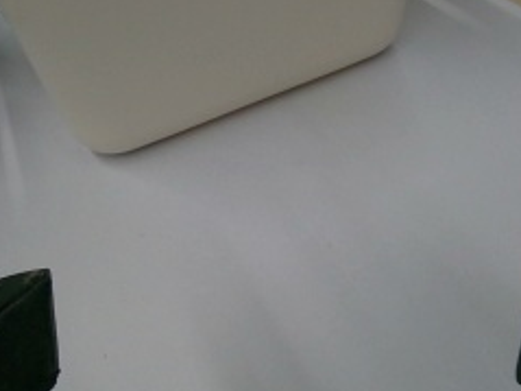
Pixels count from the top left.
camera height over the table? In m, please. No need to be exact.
The camera is at 0.20 m.

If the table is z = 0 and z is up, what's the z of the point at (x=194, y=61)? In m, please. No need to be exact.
Its height is 0.05 m.

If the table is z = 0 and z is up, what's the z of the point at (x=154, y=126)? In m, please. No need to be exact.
It's 0.02 m up.

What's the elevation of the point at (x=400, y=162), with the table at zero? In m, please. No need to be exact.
It's 0.00 m up.

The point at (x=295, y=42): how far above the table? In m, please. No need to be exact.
It's 0.04 m up.

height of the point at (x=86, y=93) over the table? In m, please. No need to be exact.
Its height is 0.05 m.

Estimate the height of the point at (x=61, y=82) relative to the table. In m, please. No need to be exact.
It's 0.06 m up.

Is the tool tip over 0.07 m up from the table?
Yes.

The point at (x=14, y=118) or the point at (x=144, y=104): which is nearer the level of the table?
It's the point at (x=14, y=118).

